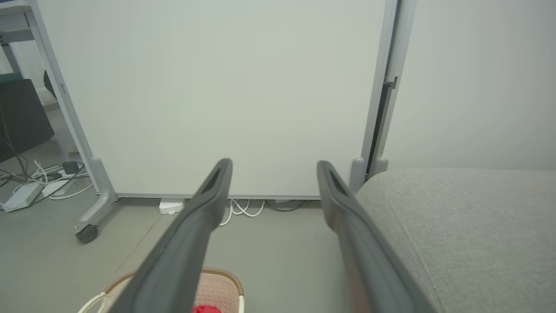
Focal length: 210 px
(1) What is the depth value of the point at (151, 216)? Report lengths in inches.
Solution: 32.4
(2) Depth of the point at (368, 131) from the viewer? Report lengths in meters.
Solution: 0.672
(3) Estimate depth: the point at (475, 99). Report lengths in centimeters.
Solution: 60.3
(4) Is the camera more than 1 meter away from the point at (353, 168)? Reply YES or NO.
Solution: NO.
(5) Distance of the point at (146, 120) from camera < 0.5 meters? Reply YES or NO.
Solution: NO.
